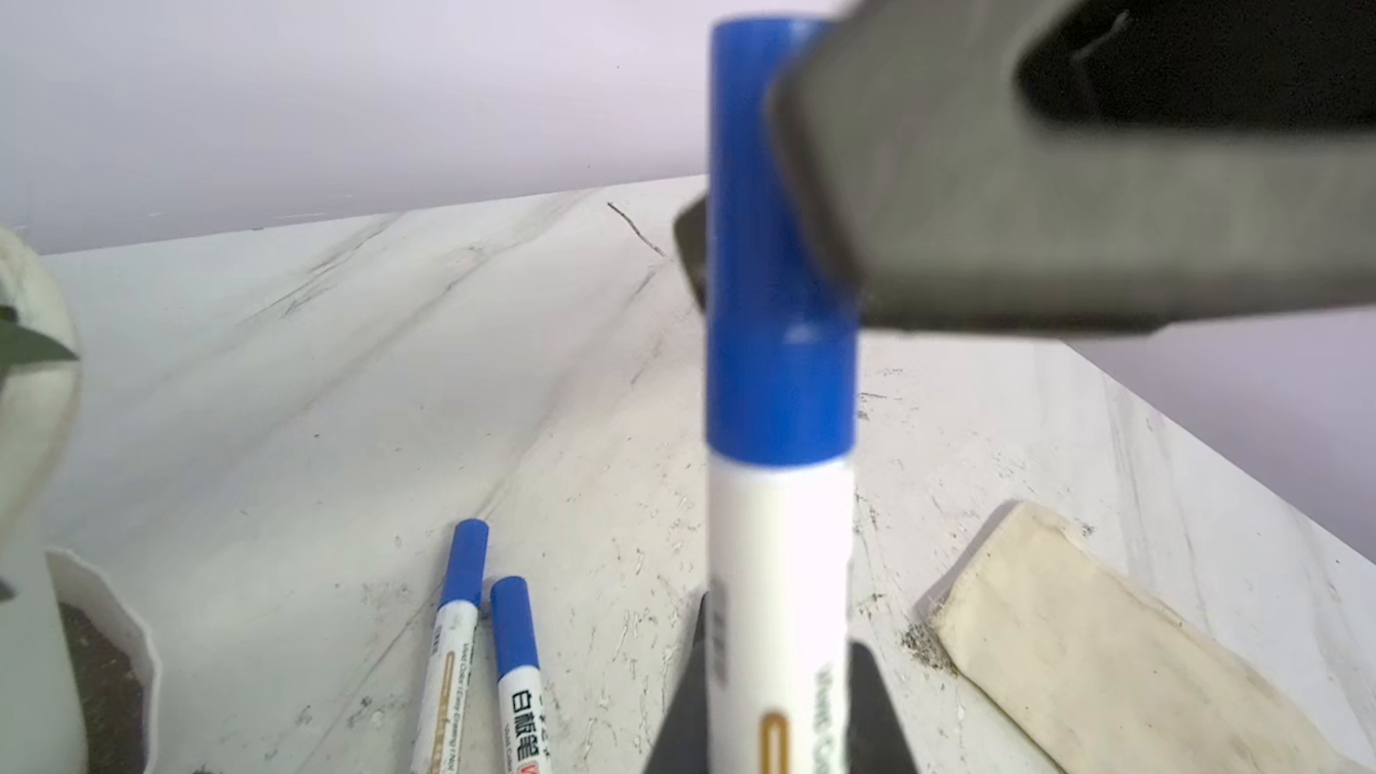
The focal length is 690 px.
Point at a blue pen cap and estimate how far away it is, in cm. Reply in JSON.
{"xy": [512, 591], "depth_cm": 25.9}
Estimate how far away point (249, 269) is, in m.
0.357
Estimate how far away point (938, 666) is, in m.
0.305
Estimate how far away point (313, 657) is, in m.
0.232
